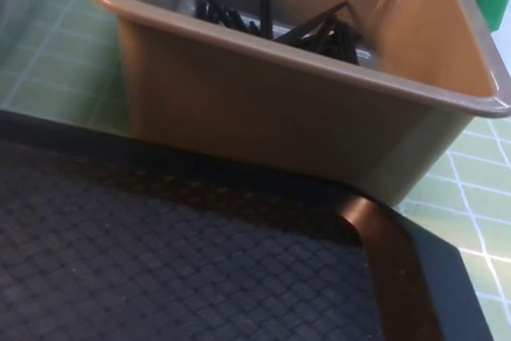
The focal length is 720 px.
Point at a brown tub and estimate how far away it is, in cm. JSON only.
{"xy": [279, 103], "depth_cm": 37.7}
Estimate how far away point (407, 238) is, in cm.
36.1
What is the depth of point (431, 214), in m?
0.442
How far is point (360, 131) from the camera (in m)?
0.384
